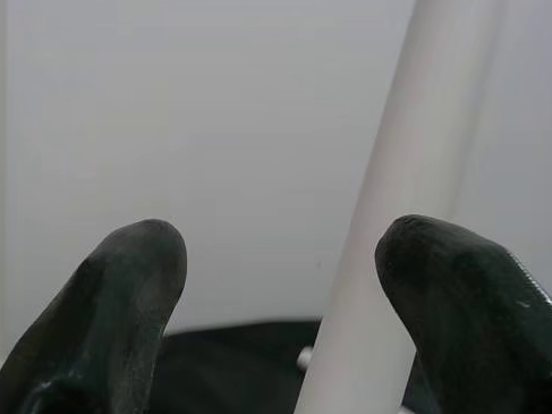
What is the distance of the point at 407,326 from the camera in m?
0.089

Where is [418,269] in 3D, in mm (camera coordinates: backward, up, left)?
(-85, -11, -26)

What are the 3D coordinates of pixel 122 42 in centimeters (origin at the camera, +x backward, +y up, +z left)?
(-47.1, 17.1, 15.9)

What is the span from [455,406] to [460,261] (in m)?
0.022

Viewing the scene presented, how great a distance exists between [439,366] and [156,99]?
1.568ft

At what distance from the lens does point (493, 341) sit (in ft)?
0.207

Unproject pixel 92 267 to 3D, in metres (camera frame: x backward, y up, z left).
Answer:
(-0.071, -0.010, 0.029)

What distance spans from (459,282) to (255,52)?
0.507 metres

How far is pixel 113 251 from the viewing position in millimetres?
76

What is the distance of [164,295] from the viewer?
0.278 ft

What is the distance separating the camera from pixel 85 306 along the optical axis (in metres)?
0.061

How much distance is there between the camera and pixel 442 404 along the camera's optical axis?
0.072m

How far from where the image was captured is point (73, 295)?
0.064m

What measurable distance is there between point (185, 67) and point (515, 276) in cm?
48.9

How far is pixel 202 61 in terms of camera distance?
516 millimetres

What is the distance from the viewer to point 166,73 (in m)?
0.500

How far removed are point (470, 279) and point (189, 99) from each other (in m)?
0.487
